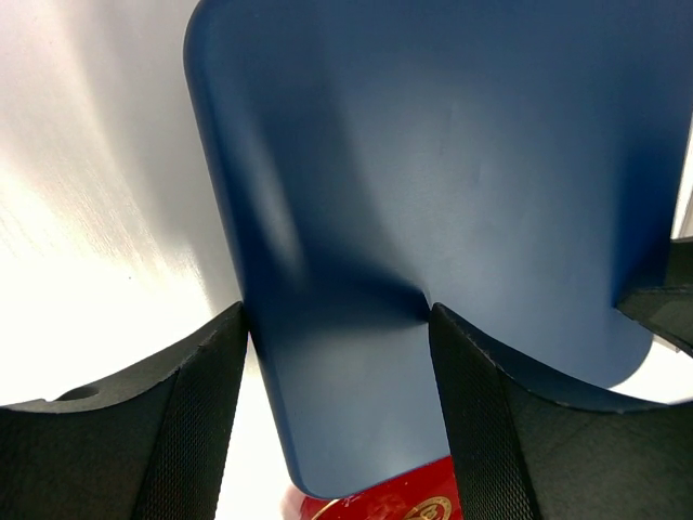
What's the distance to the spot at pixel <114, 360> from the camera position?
7.1 inches

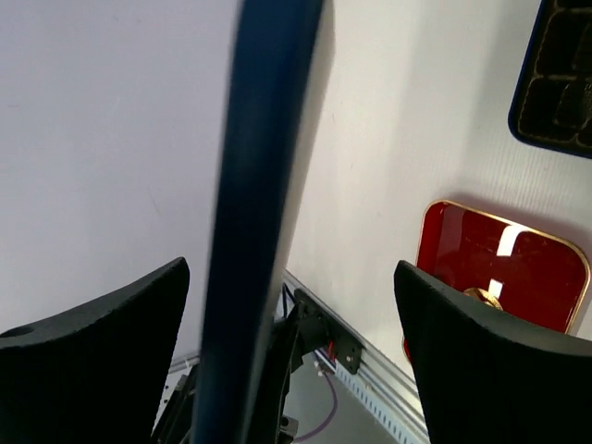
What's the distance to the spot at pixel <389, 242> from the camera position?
19.6 inches

